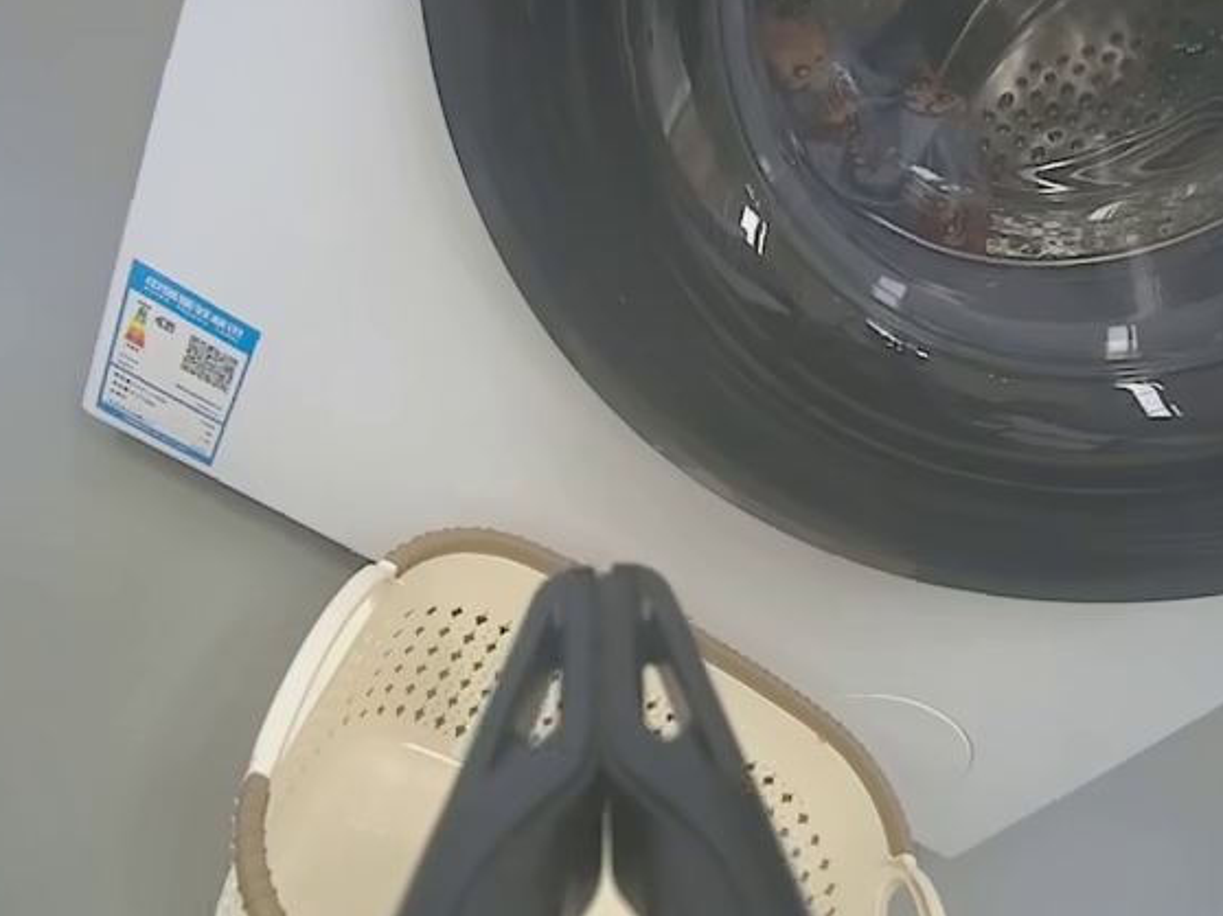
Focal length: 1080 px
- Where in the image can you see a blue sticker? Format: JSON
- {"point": [183, 358]}
